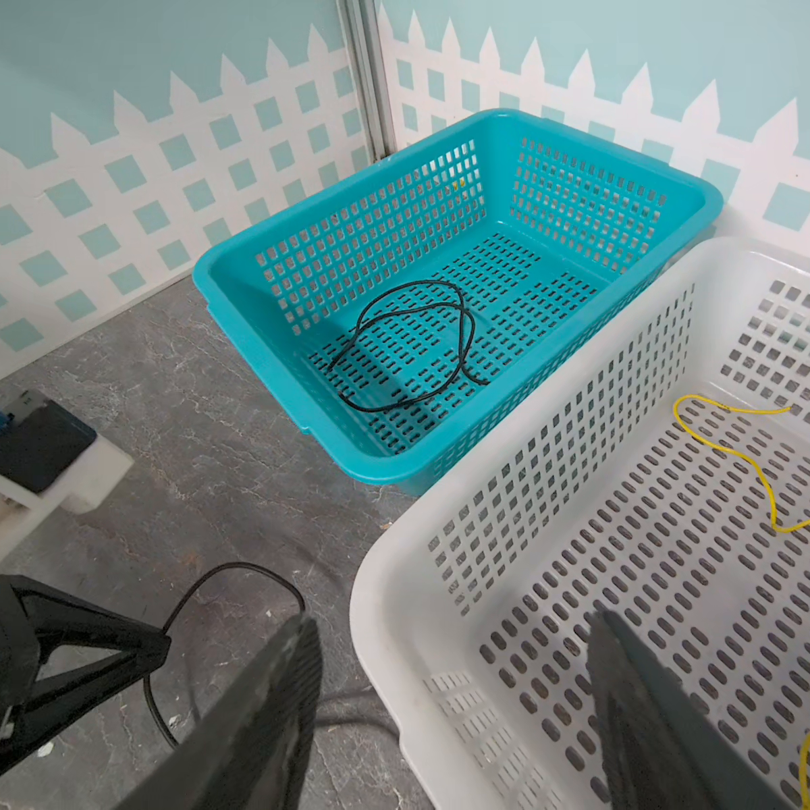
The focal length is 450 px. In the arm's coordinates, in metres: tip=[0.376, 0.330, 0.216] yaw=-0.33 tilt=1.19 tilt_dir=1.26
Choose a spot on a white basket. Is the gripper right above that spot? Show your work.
White basket: at (588, 510)
Going straight down, the gripper lands at: (467, 726)
Offset right in the image ≈ 0.085 m
Offset up in the image ≈ 0.121 m
Image right, in the arm's axes = (cos(yaw), sin(yaw)) = (cos(-0.33), sin(-0.33)) = (0.946, -0.324)
Image up, in the arm's axes = (-sin(yaw), cos(yaw)) = (0.324, 0.946)
Move = offset right × image right + offset up × image up = 0.085 × (0.946, -0.324) + 0.121 × (0.324, 0.946) = (0.120, 0.087) m
Goal = tip + move = (0.376, 0.330) + (0.120, 0.087) = (0.496, 0.417) m
Length of the move = √(0.120² + 0.087²) = 0.148 m
Lined up (within 0.02 m)? 0.148 ≥ 0.02, so no
